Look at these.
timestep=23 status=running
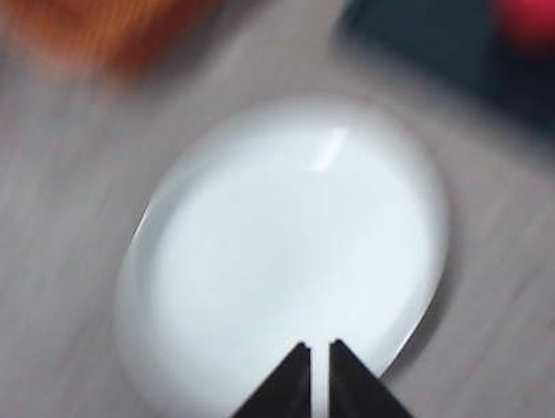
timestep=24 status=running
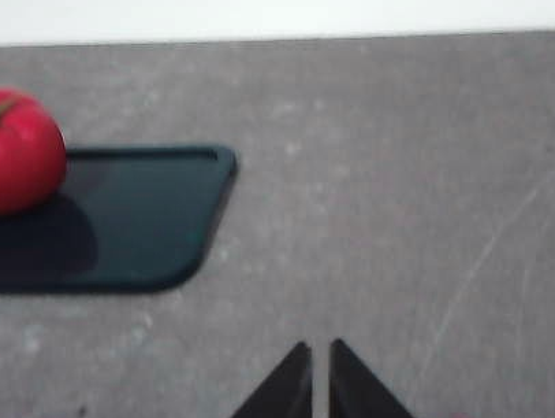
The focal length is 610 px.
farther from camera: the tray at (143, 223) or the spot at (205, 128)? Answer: spot at (205, 128)
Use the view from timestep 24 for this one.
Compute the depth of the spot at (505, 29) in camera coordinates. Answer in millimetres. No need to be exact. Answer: 662
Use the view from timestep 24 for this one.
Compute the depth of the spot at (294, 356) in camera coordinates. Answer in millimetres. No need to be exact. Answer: 114
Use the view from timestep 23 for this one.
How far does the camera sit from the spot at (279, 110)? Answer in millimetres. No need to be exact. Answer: 436
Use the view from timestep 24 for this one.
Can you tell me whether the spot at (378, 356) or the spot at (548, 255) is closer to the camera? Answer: spot at (378, 356)
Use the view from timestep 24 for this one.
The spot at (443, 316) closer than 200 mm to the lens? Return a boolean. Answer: false
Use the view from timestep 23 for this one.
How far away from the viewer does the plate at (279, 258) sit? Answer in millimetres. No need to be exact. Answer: 374
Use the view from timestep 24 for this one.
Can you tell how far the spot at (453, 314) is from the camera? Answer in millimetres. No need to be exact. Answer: 297
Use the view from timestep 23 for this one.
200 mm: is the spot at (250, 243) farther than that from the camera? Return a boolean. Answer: true
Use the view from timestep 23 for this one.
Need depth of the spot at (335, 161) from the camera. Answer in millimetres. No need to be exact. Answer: 397
